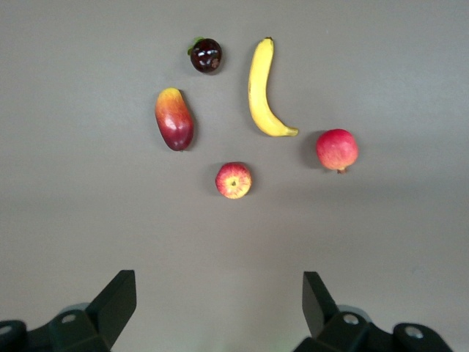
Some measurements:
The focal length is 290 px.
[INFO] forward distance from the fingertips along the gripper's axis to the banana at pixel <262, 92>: 39.3 cm.
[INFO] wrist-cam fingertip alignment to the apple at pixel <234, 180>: 0.6 cm right / 2.6 cm up.
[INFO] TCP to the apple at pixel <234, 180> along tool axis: 38.5 cm.
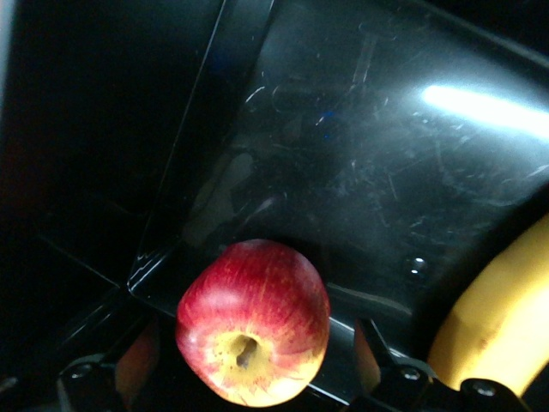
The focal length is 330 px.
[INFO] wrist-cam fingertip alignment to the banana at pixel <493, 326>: 10.7 cm right / 1.2 cm up.
